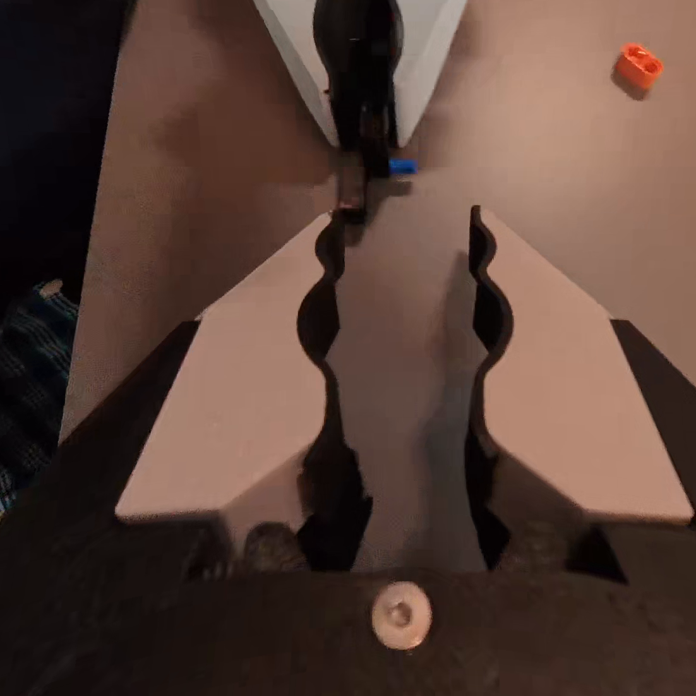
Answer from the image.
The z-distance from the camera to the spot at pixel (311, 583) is 57 mm.
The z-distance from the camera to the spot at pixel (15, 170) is 175 mm.
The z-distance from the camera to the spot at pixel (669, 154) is 150 mm.
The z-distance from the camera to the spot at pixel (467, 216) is 159 mm.
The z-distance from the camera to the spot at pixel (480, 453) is 76 mm.
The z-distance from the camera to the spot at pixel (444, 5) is 121 mm.
